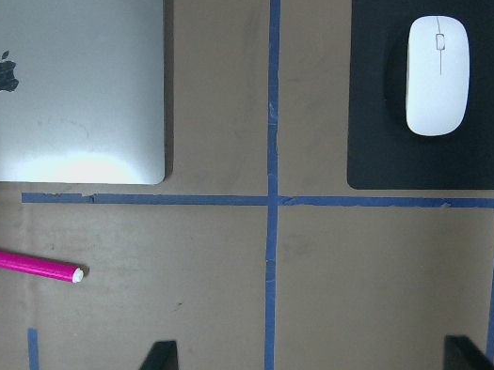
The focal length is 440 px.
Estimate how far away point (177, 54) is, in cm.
42.1
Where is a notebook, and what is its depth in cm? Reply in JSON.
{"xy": [67, 72], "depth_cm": 41.4}
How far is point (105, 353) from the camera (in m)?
0.461
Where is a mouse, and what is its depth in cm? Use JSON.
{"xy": [438, 74], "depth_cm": 40.2}
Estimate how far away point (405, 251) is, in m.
0.453
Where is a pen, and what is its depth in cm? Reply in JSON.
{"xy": [29, 266], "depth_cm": 43.6}
